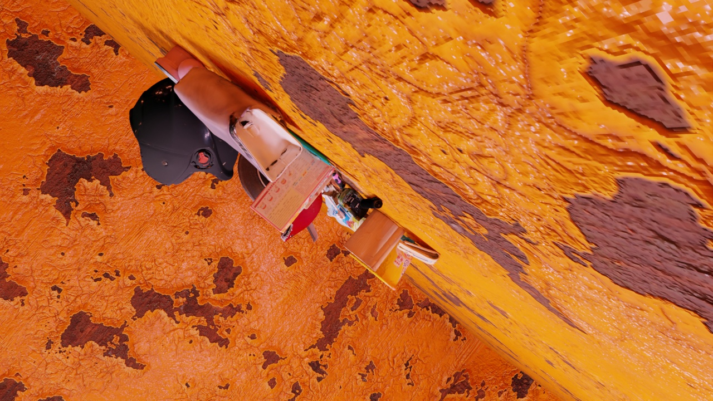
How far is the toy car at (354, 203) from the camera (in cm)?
106.4
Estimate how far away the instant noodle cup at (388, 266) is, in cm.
121.4
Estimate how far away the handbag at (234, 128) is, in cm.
85.5
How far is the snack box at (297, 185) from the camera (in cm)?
94.5
